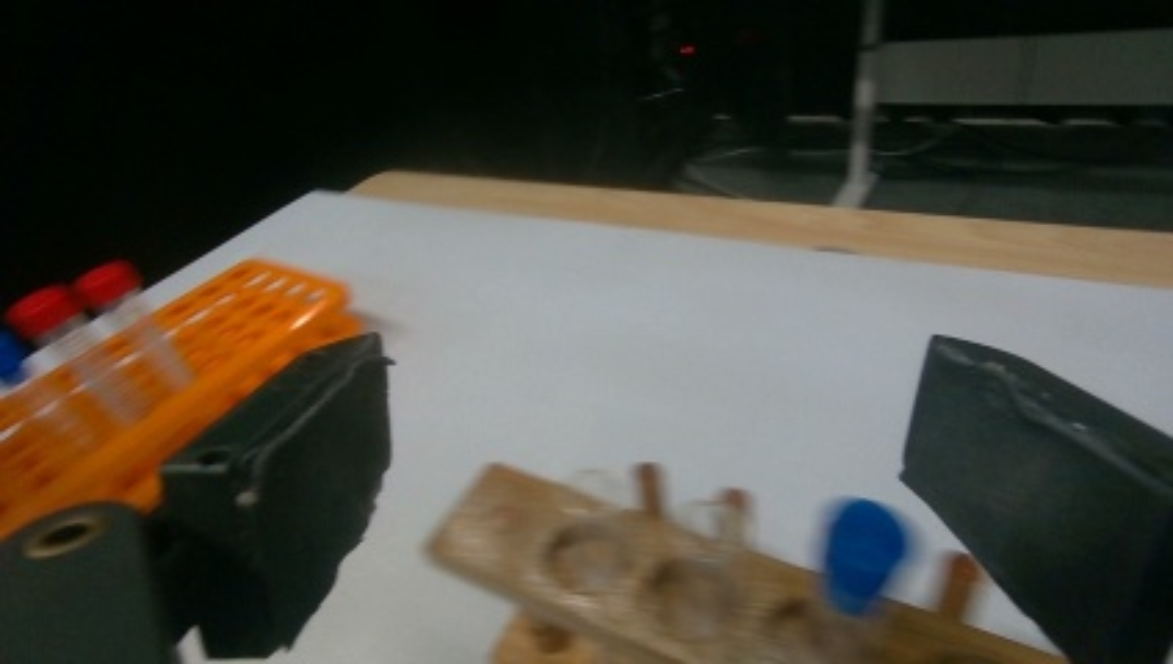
range the orange rack at (261, 314) to the blue cap at (864, 535)	37.9 centimetres
max dimension of the blue cap at (864, 535)	2.2 centimetres
more distant of the blue cap at (864, 535) / the orange rack	the orange rack
